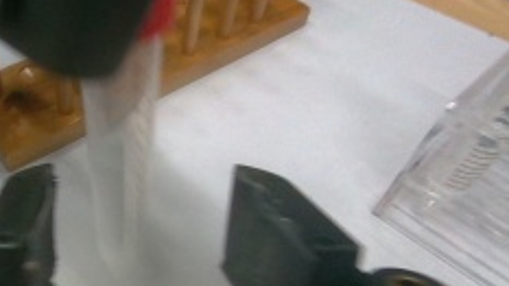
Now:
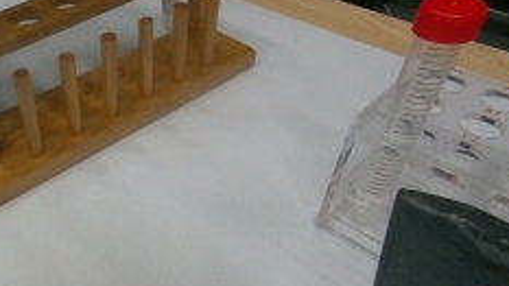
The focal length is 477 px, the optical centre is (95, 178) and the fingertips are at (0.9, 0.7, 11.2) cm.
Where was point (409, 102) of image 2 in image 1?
out of view
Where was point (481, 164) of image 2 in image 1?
out of view
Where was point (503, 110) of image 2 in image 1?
out of view
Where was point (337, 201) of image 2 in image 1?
[402, 189]
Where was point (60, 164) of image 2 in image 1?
[89, 125]
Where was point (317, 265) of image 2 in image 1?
[372, 257]
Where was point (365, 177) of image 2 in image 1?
[444, 168]
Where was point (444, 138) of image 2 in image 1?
out of view
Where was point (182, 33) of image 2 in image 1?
out of view
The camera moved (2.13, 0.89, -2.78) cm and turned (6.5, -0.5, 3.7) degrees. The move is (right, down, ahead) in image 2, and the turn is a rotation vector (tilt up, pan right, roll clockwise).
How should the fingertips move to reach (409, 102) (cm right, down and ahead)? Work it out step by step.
In image 1: out of view, so can't triangulate
Estimated depth ≈ 19.8 cm
Right of the camera ≈ 13.2 cm
Down from the camera ≈ -3.2 cm
From the fingertips = (right, down, depth) - fingertips = (13.2, -3.2, 19.8) - (0.9, 0.7, 11.2) = (12.3, -3.9, 8.6) cm
If I closed now, would that point be between the fingertips? no
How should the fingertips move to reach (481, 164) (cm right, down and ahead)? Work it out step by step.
In image 1: out of view, so can't triangulate
Estimated depth ≈ 19.4 cm
Right of the camera ≈ 15.9 cm
Down from the camera ≈ -0.5 cm
From the fingertips = (right, down, depth) - fingertips = (15.9, -0.5, 19.4) - (0.9, 0.7, 11.2) = (15.0, -1.2, 8.2) cm
If I closed now, would that point be between the fingertips? no
